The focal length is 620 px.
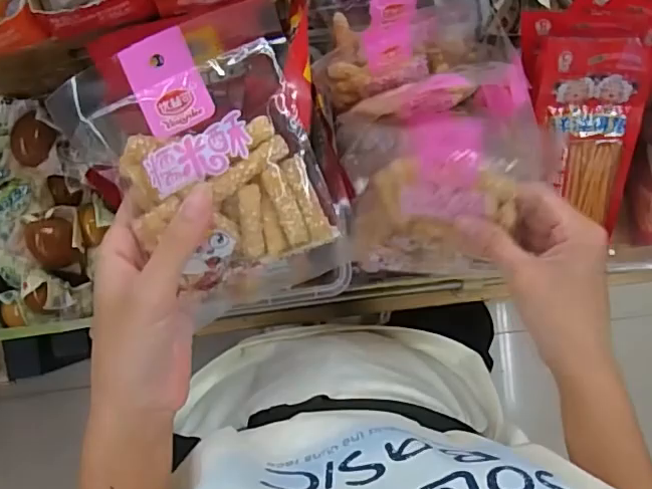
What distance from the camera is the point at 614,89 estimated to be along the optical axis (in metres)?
0.459

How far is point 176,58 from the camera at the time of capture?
310mm

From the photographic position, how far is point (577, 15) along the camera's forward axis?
0.431 m

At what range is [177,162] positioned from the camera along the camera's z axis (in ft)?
1.009

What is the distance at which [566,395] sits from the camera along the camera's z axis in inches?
14.47

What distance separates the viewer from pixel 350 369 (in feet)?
1.441

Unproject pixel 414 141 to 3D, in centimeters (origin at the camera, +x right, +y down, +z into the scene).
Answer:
(5.1, -6.1, 35.8)

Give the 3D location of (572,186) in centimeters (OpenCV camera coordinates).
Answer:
(21.2, -5.6, 51.0)

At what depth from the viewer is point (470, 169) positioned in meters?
0.351

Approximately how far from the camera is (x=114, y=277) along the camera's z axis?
1.030ft

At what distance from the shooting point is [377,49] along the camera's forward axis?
419 millimetres

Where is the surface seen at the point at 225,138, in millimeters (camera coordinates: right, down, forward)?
(-52, -55, 315)
